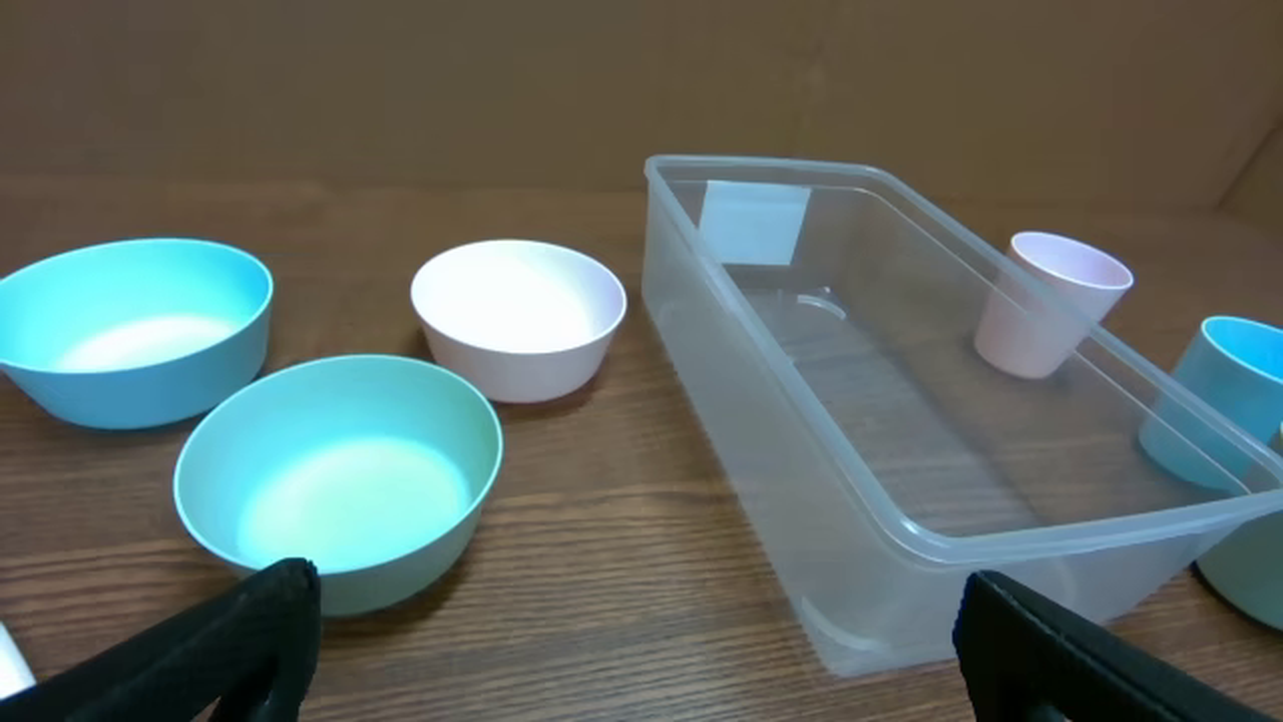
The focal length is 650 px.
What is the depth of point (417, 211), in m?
0.531
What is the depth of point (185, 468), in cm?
23.9
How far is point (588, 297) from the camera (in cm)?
40.8
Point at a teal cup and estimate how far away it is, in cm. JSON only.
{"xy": [1231, 362], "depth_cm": 35.0}
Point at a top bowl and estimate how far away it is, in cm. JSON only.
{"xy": [518, 301], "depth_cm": 41.6}
